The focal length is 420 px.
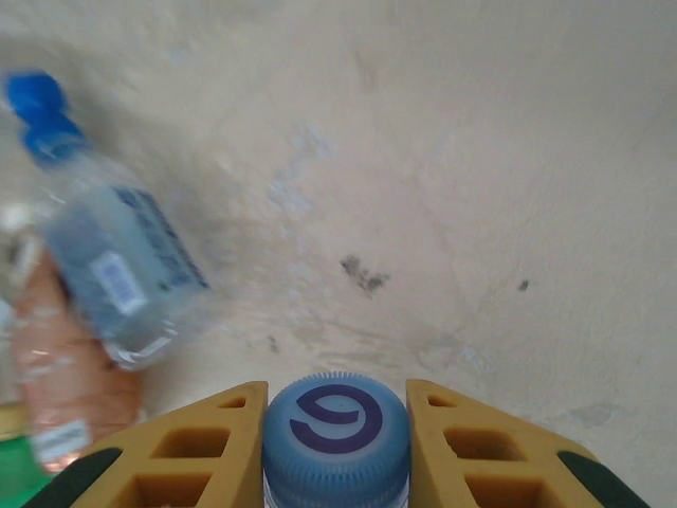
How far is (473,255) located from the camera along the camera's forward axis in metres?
0.262

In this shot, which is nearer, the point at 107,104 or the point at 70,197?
the point at 70,197

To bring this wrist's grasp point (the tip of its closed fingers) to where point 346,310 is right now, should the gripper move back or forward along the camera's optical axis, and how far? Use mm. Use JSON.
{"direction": "forward", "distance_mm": 174}

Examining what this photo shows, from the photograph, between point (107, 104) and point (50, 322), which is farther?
point (107, 104)

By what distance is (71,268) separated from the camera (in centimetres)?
22.9

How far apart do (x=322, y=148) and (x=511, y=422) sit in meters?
0.227

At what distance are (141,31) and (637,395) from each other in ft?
1.315

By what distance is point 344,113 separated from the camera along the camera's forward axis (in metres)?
0.273

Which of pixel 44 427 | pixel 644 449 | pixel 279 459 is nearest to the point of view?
pixel 279 459

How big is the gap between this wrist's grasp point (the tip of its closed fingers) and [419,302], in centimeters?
17.8

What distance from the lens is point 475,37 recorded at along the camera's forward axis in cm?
26.7

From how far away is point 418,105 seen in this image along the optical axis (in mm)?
269

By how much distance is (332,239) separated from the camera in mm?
270

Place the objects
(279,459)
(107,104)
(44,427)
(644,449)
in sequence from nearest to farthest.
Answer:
(279,459) < (44,427) < (644,449) < (107,104)

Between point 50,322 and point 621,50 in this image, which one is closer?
point 50,322

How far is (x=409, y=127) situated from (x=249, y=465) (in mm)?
244

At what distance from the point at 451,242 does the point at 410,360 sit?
0.078 meters

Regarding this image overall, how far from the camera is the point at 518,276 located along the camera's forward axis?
0.259 meters

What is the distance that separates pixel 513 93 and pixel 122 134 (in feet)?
0.862

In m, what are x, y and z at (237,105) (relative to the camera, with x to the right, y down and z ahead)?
(-0.066, -0.098, 0.280)

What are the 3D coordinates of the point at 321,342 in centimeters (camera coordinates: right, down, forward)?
(-1.0, 5.8, 26.8)

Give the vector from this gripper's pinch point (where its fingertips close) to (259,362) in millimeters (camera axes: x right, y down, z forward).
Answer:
(-50, 38, 177)

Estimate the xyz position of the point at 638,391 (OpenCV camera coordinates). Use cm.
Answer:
(18.3, 8.4, 24.9)

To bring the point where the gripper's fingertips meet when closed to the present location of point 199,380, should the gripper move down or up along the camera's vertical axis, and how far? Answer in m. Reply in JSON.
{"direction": "down", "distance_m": 0.051}

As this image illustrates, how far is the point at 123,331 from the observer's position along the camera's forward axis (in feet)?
0.740

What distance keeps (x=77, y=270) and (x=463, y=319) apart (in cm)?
22.7

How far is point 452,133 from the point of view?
0.873ft
